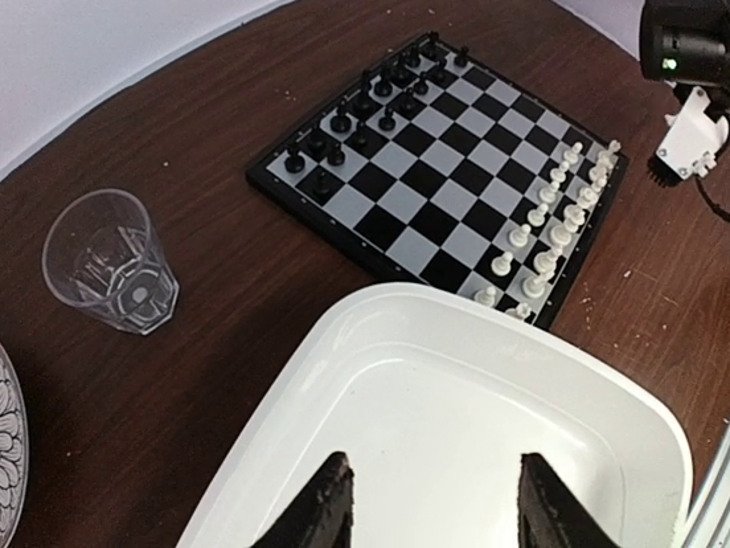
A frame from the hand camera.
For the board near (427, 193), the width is 280 millimeters.
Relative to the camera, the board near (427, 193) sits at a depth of 378 millimeters.
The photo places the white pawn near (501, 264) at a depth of 346 millimeters.
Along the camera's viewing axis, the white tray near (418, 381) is 313 millimeters out.
